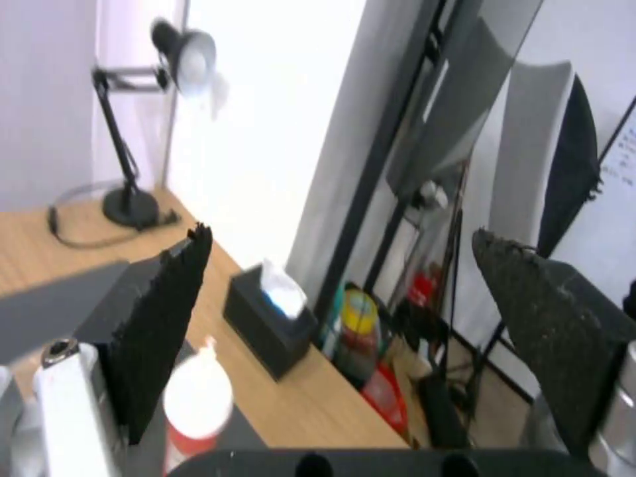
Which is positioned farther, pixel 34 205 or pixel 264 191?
pixel 34 205

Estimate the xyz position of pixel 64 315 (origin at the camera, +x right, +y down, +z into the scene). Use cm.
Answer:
(-50.4, 11.4, 63.6)

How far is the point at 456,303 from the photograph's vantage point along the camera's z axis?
286.2cm

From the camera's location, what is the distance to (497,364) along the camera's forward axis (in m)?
2.642

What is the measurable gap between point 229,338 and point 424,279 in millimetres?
2181

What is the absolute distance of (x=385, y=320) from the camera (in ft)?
4.705

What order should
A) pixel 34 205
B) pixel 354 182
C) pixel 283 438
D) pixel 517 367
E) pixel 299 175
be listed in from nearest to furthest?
pixel 283 438 → pixel 299 175 → pixel 354 182 → pixel 34 205 → pixel 517 367

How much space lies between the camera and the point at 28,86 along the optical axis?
1.024 m

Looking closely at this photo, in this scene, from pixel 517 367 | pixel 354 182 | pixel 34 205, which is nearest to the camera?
pixel 354 182

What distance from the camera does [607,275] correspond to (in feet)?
7.156

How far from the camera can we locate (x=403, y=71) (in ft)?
2.402

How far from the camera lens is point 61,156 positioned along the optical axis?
1192 millimetres

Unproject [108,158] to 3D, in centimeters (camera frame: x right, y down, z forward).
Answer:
(-80.0, -23.1, 122.2)

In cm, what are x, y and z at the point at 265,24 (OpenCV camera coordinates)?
(-12.8, -39.7, 79.3)

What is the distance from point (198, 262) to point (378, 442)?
0.726 m

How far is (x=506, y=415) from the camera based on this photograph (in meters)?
2.321

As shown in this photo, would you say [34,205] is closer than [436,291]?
Yes

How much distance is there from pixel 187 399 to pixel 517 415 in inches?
105.45

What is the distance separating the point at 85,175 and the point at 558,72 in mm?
1893

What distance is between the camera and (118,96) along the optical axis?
111.8 centimetres

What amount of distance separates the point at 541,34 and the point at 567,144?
1.188 meters

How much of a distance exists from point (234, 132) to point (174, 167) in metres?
0.297

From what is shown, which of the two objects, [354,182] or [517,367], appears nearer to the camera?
[354,182]
